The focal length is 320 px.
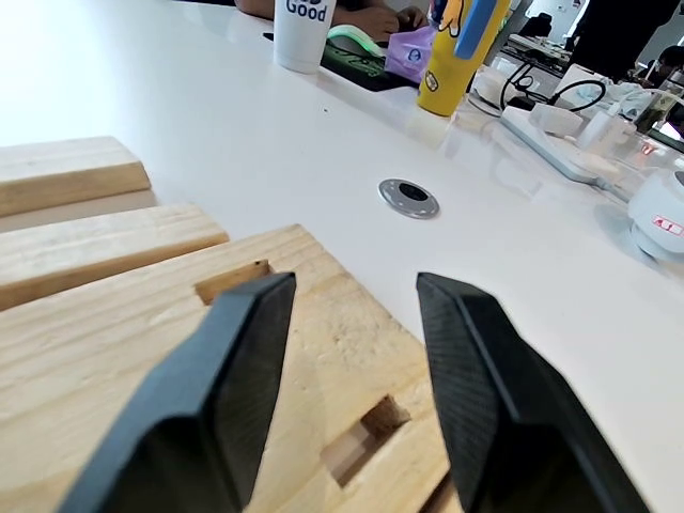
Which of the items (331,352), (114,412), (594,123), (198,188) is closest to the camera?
(114,412)

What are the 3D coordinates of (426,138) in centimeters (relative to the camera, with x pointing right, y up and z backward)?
(10.5, 17.6, -43.0)

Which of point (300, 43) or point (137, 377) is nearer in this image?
point (137, 377)

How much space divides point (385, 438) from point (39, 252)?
15.1 cm

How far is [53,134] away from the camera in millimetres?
216

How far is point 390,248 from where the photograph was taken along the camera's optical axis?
0.761 ft

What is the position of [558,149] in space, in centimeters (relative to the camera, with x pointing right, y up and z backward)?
(32.0, 18.6, -49.4)

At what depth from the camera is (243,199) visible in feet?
0.733

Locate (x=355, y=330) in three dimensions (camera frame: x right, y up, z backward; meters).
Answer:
(0.003, -0.026, -0.141)

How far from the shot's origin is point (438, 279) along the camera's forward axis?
0.091 meters

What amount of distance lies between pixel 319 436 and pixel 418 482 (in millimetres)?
36

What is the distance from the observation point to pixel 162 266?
0.136 m

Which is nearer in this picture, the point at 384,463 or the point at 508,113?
the point at 384,463

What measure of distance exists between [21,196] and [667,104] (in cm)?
140.9

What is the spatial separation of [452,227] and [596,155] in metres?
0.407

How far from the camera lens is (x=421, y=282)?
0.099 m

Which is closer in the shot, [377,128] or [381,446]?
[381,446]

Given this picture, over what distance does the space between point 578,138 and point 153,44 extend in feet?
2.024

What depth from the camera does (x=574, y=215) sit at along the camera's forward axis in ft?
1.250

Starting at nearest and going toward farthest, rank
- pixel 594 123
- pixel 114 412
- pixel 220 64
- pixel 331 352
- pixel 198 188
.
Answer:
pixel 114 412 < pixel 331 352 < pixel 198 188 < pixel 220 64 < pixel 594 123

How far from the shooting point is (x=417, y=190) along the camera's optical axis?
303 millimetres

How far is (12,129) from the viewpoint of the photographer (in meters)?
0.207

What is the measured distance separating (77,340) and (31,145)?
0.142 meters
